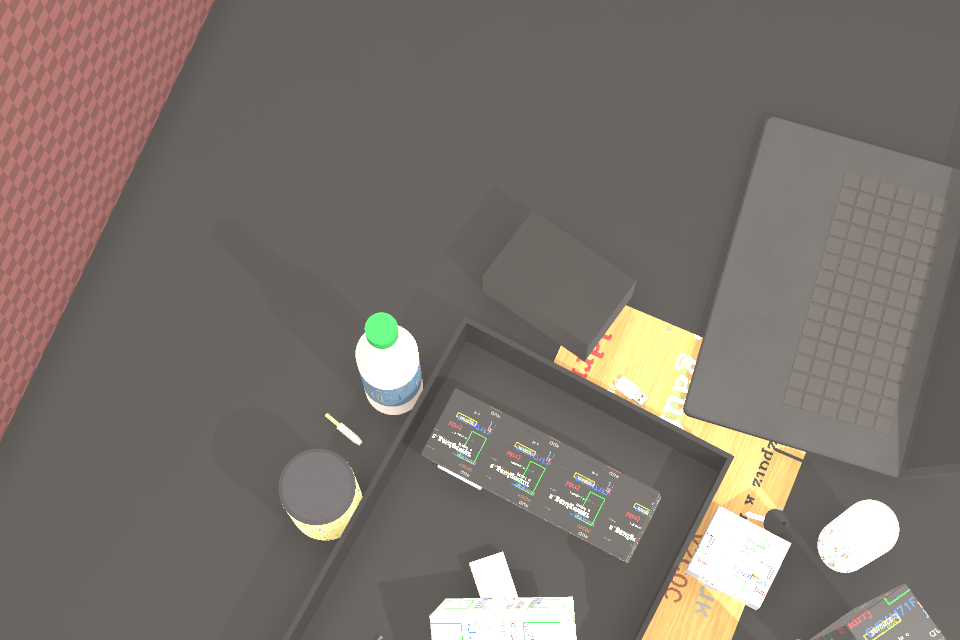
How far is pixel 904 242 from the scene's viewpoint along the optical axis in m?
1.807

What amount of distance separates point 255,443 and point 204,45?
44.7cm

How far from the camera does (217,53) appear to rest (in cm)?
188.2

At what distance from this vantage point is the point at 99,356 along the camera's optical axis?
5.878 ft

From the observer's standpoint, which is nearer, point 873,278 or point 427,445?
point 427,445

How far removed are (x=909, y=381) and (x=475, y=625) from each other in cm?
51.8

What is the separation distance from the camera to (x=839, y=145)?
1837mm

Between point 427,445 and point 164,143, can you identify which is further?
point 164,143

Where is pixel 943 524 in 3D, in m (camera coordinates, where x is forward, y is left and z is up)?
(1.743, -0.468, -0.206)

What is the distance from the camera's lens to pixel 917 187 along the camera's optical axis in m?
1.824

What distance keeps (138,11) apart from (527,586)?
2.246 feet

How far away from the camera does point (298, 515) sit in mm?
1637

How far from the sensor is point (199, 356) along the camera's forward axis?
179.2 centimetres

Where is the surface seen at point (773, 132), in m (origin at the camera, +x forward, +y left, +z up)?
(1.841, -0.313, 0.200)

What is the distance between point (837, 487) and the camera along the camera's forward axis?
5.754ft

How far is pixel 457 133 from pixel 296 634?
22.02 inches

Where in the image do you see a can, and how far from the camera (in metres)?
[858,536], 1.606 metres
